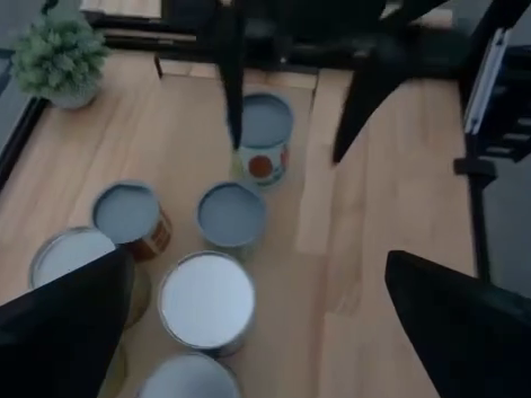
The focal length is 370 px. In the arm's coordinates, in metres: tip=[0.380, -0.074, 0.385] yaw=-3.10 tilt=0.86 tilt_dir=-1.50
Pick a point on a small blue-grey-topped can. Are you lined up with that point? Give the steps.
Small blue-grey-topped can: pixel (230, 206)
Spot straight below the gripper: (255, 377)
Offset right in the picture ≈ -0.022 m
Offset up in the picture ≈ 0.126 m
Picture right, in the arm's axes = (cos(yaw), sin(yaw)) = (cos(-3.10), sin(-3.10)) = (-0.999, -0.042)
Picture up, in the arm's axes = (-sin(yaw), cos(yaw)) = (0.042, -0.999)
Move = offset right × picture right + offset up × picture up = -0.022 × (-0.999, -0.042) + 0.126 × (0.042, -0.999) = (0.027, -0.125) m
Goal = tip + move = (0.380, -0.074) + (0.027, -0.125) = (0.407, -0.199) m
Length of the move = √(0.027² + (-0.125)²) = 0.128 m
Lined up (within 0.02 m)? 0.128 ≥ 0.02, so no
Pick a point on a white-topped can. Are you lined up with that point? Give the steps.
White-topped can: pixel (191, 381)
Spot straight below the gripper: (255, 377)
Offset right in the picture ≈ -0.045 m
Offset up in the picture ≈ -0.020 m
Picture right, in the arm's axes = (cos(yaw), sin(yaw)) = (cos(-3.10), sin(-3.10)) = (-0.999, -0.042)
Picture up, in the arm's axes = (-sin(yaw), cos(yaw)) = (0.042, -0.999)
Move = offset right × picture right + offset up × picture up = -0.045 × (-0.999, -0.042) + (-0.020) × (0.042, -0.999) = (0.044, 0.022) m
Goal = tip + move = (0.380, -0.074) + (0.044, 0.022) = (0.424, -0.052) m
Length of the move = √(0.044² + 0.022²) = 0.049 m
Lined up (within 0.02 m)? 0.049 ≥ 0.02, so no
